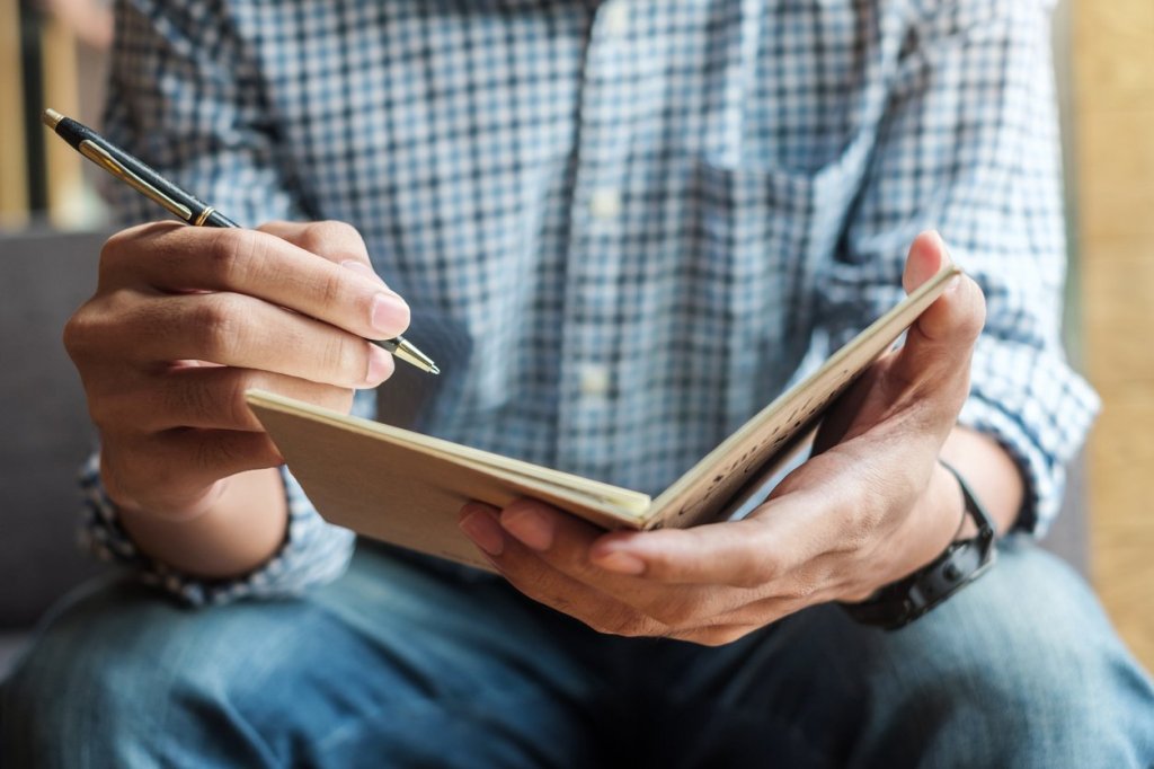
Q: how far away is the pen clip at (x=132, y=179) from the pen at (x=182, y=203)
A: Approx. 0.6 in.
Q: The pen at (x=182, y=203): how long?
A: Approx. 5.4 in.
